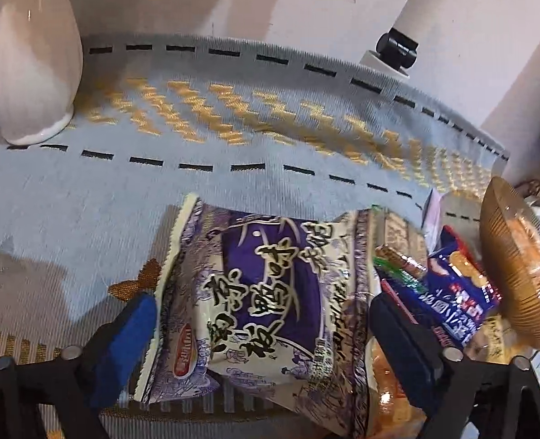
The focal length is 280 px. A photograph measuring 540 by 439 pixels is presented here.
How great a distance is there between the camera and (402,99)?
0.665 feet

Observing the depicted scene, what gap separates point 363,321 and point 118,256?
5.12 inches

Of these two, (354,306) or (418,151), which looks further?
(418,151)

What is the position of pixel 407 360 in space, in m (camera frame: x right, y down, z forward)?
(0.044, 0.045, 0.073)

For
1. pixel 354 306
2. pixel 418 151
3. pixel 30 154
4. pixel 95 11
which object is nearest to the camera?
pixel 354 306

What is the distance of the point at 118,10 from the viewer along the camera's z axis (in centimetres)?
18.1

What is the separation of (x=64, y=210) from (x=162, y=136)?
0.329 feet

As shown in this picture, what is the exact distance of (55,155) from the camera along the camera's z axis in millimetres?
157

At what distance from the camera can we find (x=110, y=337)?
0.235ft

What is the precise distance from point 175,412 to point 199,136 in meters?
0.198

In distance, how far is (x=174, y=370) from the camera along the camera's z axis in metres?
0.090

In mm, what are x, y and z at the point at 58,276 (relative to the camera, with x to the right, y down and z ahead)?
(-115, 32, 117)

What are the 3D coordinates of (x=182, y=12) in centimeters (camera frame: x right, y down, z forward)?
(-8.1, -19.7, 20.1)

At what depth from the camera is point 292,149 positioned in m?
0.222

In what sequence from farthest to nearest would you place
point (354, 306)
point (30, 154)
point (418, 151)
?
point (418, 151) → point (30, 154) → point (354, 306)

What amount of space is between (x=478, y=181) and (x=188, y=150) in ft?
1.372

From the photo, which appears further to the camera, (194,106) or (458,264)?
(194,106)

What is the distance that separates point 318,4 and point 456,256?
0.844 feet

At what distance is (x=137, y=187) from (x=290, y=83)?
0.468 feet

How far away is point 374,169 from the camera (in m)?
0.253

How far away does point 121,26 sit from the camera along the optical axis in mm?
195

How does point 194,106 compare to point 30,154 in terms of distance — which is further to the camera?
point 194,106

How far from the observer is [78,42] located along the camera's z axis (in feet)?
0.461
